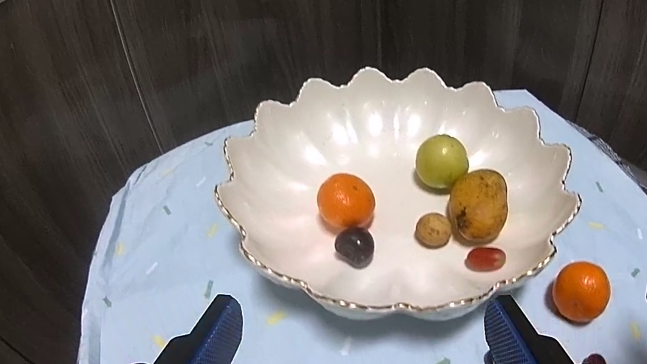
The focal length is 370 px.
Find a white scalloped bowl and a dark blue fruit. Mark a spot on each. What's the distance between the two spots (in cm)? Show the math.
White scalloped bowl: pixel (365, 127), depth ≈ 37.9 cm
Dark blue fruit: pixel (355, 244), depth ≈ 26.4 cm
Difference in the image plane ≈ 10.8 cm
Depth difference = 37.9 - 26.4 = 11.5 cm
Distance = √(difference in the image plane² + depth difference²) = √(10.8² + 11.5²) = 15.8 cm
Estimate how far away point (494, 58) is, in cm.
51.3
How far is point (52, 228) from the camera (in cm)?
35.5
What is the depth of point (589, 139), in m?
0.38
